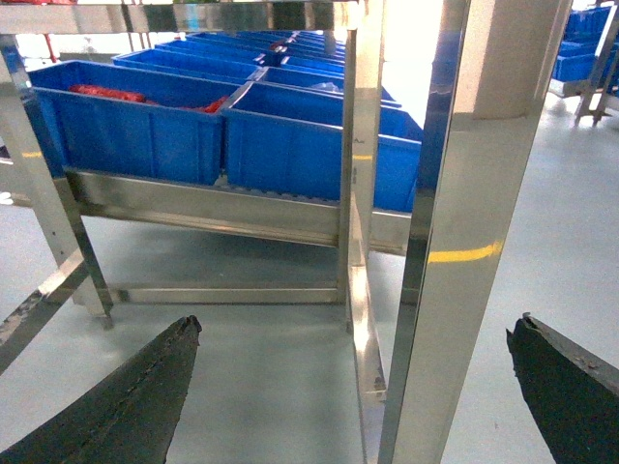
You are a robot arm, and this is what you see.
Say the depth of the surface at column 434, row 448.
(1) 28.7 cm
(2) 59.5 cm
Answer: 1
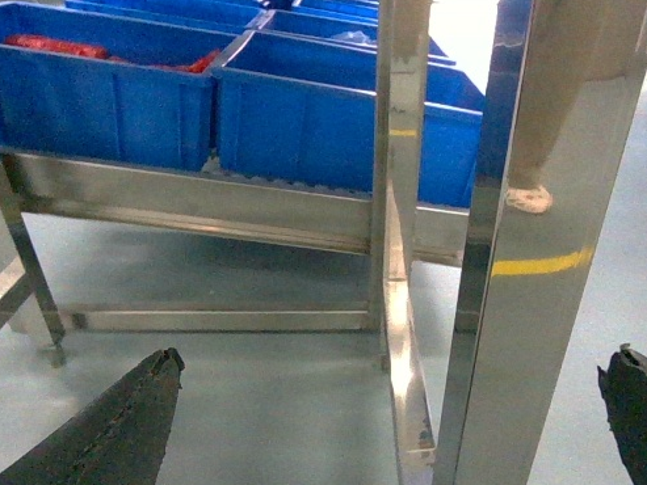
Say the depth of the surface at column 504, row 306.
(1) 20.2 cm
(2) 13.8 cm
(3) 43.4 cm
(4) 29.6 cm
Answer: 1
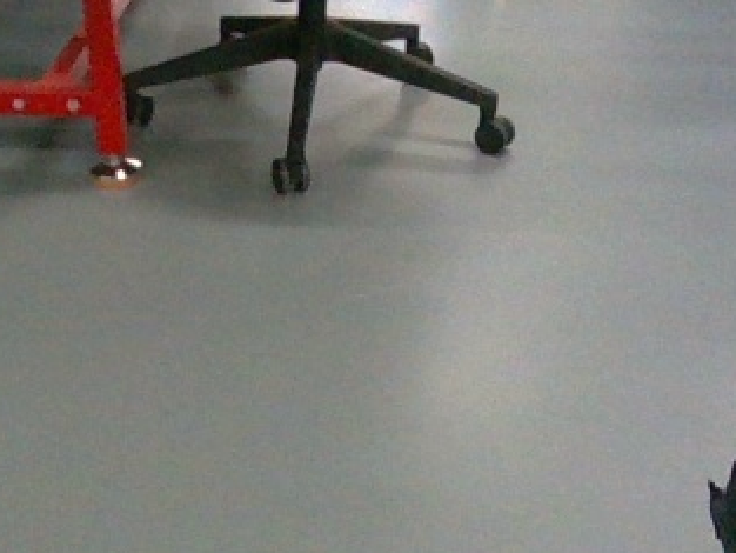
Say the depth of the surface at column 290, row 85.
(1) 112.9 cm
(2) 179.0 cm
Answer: 2
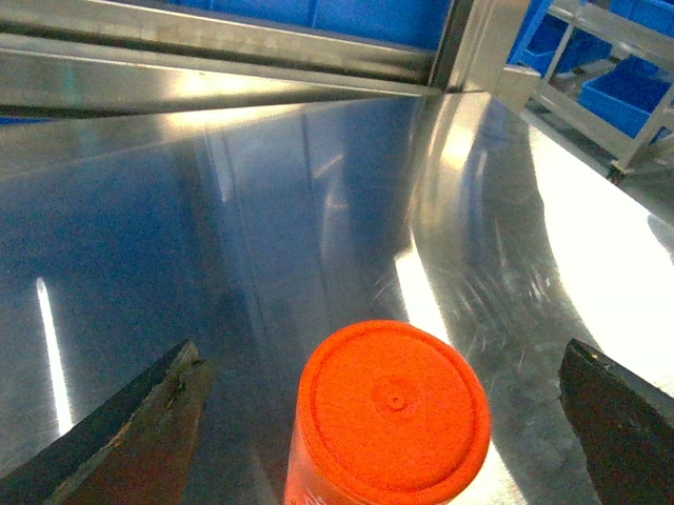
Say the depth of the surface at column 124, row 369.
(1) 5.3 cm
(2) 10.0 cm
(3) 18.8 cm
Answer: 3
